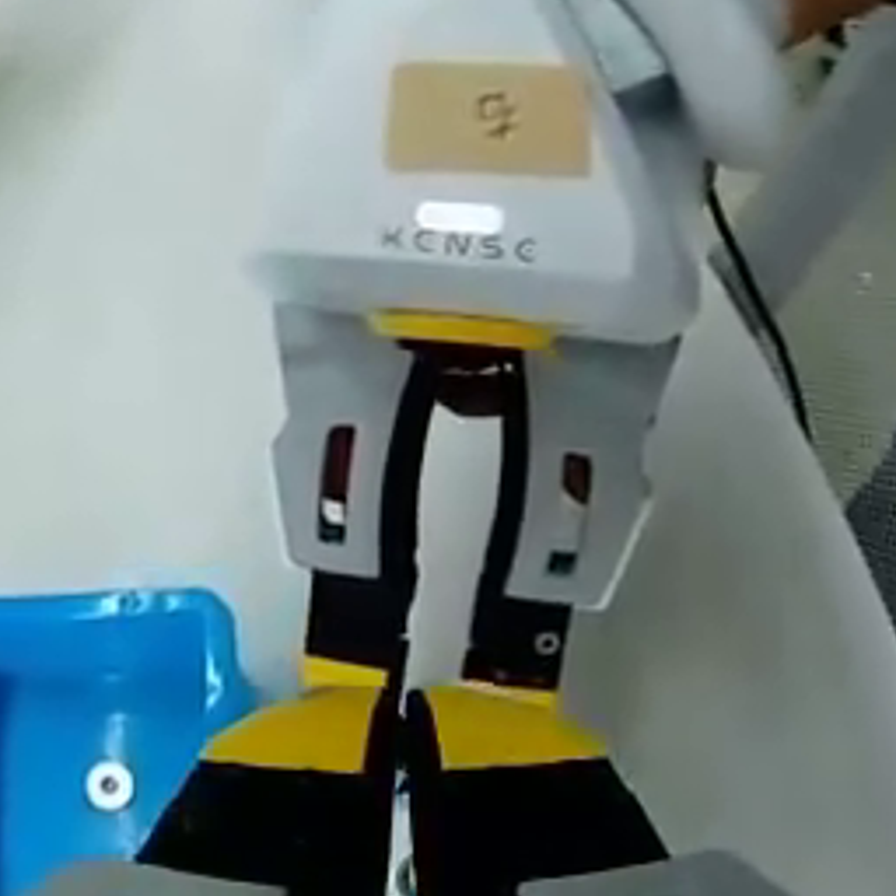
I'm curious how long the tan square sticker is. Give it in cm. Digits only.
2.4
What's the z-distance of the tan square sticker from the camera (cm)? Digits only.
8.8
